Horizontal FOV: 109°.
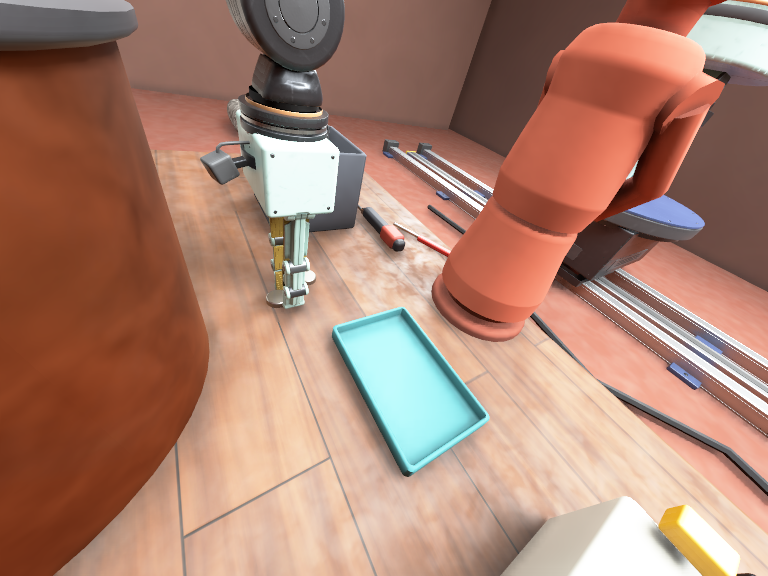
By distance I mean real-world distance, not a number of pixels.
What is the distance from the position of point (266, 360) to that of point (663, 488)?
57.4 centimetres

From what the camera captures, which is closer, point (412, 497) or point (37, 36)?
point (37, 36)

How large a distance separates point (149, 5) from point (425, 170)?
1354mm

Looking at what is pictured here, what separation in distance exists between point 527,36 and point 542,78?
299mm

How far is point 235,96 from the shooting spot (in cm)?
149.0

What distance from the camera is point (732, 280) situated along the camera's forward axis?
3.879ft

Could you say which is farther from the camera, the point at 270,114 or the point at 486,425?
the point at 486,425

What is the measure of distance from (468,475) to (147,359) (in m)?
0.357

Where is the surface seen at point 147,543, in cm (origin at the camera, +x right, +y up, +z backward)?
(-20.4, -22.0, -23.6)

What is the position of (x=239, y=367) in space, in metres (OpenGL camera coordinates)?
(-0.194, -0.107, -0.367)

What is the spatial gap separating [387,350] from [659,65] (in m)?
0.445

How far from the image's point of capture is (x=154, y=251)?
217 millimetres

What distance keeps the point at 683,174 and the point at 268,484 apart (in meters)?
2.006

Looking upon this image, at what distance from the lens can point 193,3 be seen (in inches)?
47.68

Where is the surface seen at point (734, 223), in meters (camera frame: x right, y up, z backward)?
(1.553, 0.286, -1.213)

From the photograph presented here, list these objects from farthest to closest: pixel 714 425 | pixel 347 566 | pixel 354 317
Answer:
1. pixel 714 425
2. pixel 354 317
3. pixel 347 566

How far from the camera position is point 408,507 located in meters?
0.296

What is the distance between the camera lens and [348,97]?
1776 mm

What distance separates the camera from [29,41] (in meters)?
0.104

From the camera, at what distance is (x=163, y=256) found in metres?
0.232

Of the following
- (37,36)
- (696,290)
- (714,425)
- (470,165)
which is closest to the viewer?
(37,36)

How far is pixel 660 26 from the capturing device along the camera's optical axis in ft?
0.908

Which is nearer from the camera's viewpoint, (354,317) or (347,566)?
(347,566)
